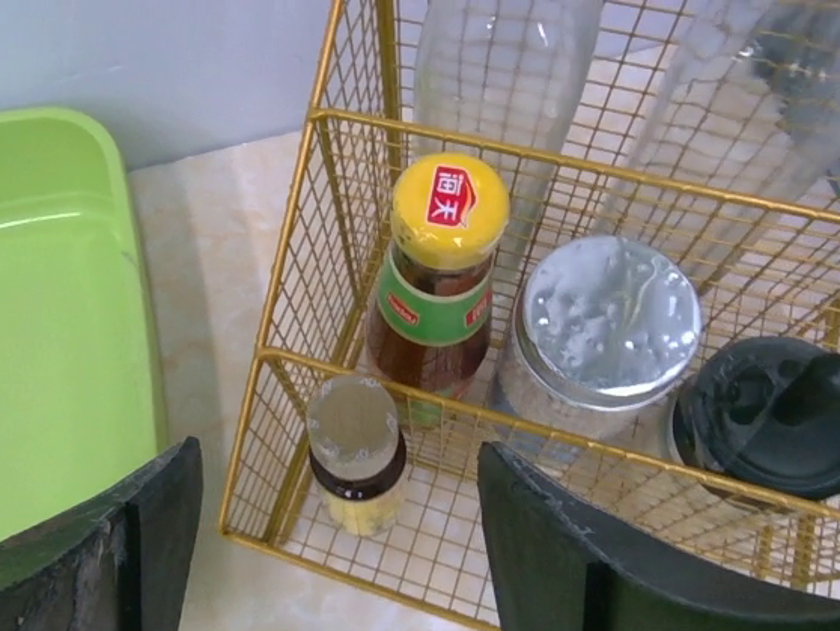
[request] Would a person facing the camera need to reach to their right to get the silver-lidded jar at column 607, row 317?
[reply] no
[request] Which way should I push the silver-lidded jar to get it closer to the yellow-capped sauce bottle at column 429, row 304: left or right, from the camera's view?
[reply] left
